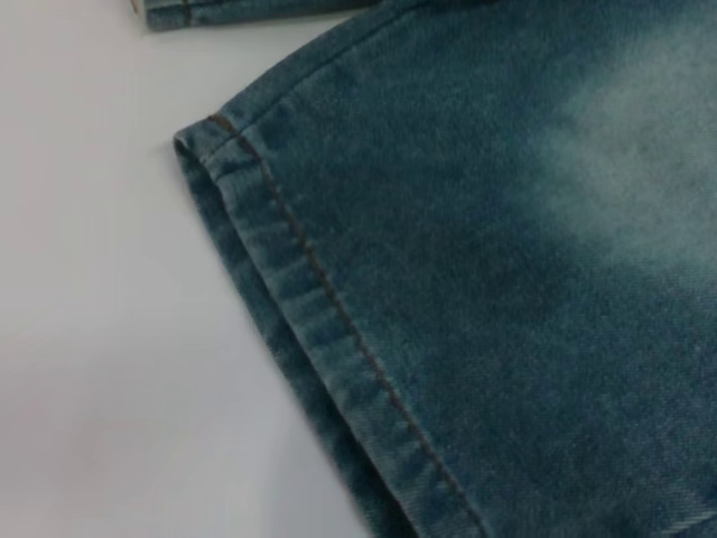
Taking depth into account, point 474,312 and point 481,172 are 5.0 cm apart.
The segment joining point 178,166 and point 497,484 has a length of 15.0 cm.
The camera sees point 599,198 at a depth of 22.9 cm.
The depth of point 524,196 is 23.0 cm.
